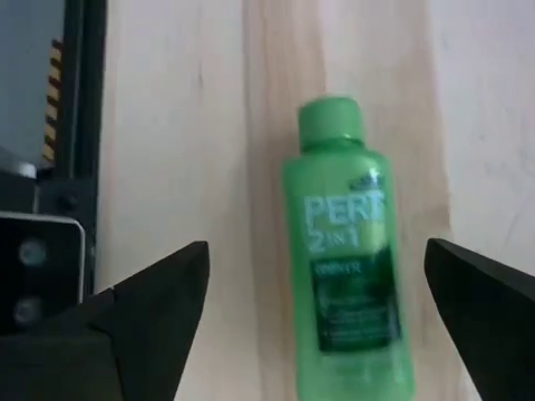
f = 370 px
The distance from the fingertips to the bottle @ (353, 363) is 1 in.
